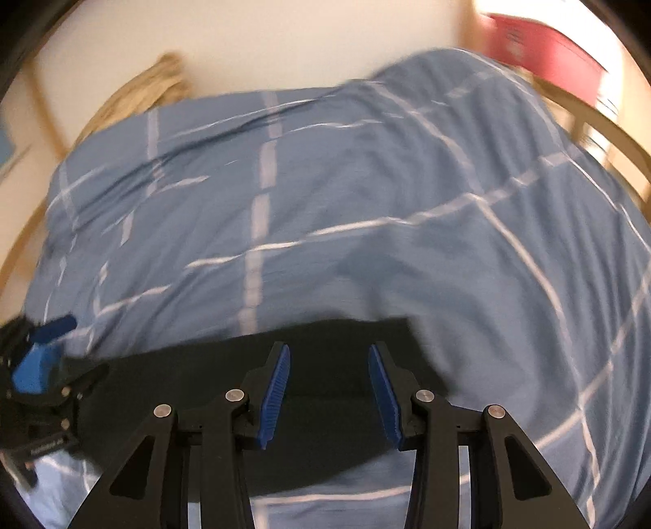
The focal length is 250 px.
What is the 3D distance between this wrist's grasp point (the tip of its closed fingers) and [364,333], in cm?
9.5

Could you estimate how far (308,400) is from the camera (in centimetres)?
19.0

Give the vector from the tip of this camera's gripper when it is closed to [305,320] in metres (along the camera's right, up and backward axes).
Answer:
(-0.023, -0.002, -0.111)

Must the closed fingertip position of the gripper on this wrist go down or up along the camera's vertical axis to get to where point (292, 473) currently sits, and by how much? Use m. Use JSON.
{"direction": "down", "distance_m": 0.118}

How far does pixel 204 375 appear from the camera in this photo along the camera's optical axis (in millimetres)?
214

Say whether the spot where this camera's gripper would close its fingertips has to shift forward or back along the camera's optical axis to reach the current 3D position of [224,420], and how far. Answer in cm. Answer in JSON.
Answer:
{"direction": "back", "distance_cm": 6.6}

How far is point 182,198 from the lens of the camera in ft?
1.12

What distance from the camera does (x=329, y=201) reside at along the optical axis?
32.1cm

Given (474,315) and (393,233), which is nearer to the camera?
(474,315)

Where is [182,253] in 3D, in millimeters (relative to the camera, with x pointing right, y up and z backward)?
(-205, 37, -308)

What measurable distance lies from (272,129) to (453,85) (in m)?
0.47

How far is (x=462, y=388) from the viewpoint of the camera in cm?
17.8

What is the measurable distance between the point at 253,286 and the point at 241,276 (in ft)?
0.07

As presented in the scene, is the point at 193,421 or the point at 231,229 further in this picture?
the point at 231,229

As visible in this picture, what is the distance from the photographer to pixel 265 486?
15.1 cm

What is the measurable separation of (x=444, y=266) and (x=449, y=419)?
19.8 centimetres

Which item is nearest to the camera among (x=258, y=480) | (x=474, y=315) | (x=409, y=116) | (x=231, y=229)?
(x=258, y=480)

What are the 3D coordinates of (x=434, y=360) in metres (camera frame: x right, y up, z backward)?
(0.092, -0.070, -0.198)

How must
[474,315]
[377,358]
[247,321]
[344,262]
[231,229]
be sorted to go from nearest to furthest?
[377,358]
[474,315]
[247,321]
[344,262]
[231,229]

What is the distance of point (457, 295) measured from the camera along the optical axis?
0.708ft

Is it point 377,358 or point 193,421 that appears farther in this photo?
point 377,358

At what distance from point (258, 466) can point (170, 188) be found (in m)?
0.51

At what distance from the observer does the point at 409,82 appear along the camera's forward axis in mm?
503

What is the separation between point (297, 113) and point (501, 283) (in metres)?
0.62

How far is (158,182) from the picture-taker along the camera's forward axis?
0.46 meters

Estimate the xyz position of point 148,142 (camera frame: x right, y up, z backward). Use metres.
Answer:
(-0.459, 0.353, -0.445)

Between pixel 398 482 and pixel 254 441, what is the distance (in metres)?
0.16
